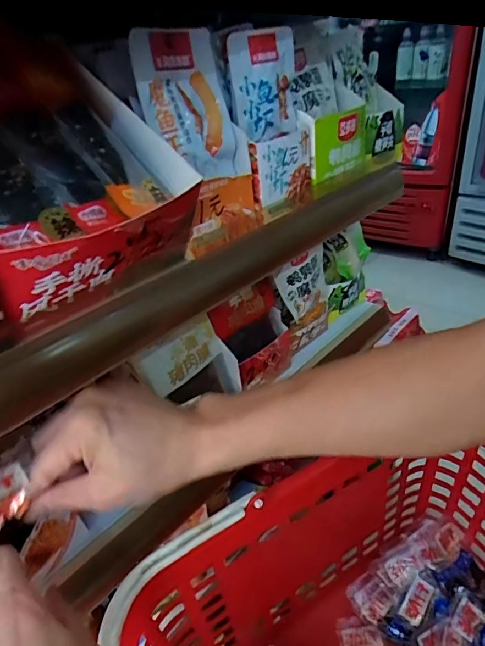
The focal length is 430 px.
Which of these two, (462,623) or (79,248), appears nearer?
(79,248)

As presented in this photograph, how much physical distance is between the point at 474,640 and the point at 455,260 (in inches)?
73.31

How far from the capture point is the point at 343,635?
0.51m

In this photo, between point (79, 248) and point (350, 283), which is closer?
point (79, 248)

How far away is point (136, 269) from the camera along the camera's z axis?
294 millimetres

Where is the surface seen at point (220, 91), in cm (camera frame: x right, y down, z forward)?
(-1.7, -17.8, 33.1)

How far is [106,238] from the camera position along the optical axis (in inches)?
9.38

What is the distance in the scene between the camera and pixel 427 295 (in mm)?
1985

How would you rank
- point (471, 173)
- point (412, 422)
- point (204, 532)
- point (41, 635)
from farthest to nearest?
point (471, 173) → point (204, 532) → point (412, 422) → point (41, 635)

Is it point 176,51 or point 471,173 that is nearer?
point 176,51

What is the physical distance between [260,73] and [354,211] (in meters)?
0.20

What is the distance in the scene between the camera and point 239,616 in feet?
1.50

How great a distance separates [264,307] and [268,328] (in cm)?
2.5

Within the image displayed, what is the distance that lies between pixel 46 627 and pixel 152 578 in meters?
0.14

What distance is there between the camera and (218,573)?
40.9cm

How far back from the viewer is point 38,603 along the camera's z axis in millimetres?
243

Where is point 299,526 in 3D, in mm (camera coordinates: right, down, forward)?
(61, 216, 456)

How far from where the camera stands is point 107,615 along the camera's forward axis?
1.099 feet

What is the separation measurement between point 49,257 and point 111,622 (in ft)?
0.94

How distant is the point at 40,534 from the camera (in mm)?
317

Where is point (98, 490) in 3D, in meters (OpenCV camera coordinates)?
(-0.094, 0.109, 0.280)

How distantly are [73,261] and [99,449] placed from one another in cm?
11.8

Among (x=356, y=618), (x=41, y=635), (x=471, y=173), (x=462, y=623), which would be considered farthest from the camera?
(x=471, y=173)
